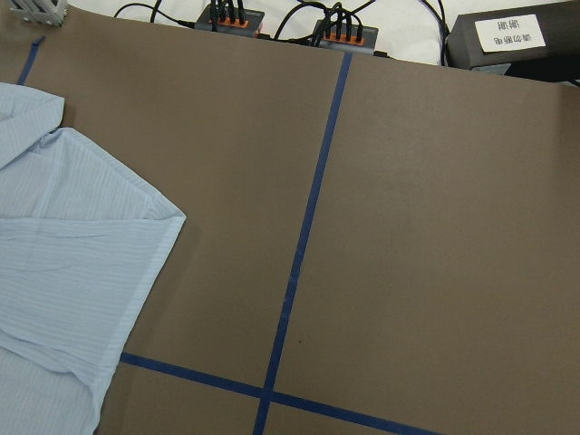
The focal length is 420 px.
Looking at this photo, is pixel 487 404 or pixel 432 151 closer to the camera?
pixel 487 404

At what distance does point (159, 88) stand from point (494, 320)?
18.14 inches

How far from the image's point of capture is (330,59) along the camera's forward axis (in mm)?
511

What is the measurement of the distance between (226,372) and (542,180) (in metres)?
0.392

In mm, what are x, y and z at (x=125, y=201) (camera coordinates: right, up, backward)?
(-189, 17, -480)

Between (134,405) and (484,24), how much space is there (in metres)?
0.617

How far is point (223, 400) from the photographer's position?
417 mm

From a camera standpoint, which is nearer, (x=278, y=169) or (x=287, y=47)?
(x=278, y=169)

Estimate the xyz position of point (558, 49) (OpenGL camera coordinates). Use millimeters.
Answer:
(341, 213, -532)

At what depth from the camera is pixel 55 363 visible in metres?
0.431

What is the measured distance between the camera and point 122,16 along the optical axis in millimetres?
649

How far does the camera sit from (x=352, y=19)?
61.3 centimetres

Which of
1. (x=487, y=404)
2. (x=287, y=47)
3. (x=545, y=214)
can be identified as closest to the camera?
(x=487, y=404)

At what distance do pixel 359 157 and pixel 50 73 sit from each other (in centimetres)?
40.7

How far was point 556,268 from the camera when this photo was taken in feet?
1.407

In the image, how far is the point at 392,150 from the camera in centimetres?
47.5

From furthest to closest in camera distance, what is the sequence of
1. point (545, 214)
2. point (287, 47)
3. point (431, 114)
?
point (287, 47), point (431, 114), point (545, 214)

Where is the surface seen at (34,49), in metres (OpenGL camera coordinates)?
(-0.334, 0.218, -0.545)

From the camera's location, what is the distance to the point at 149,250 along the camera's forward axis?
459 millimetres

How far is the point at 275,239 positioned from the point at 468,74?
0.977 feet

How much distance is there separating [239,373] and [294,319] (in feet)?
0.251

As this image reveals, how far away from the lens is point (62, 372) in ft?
1.411

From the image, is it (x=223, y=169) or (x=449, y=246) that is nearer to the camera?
(x=449, y=246)
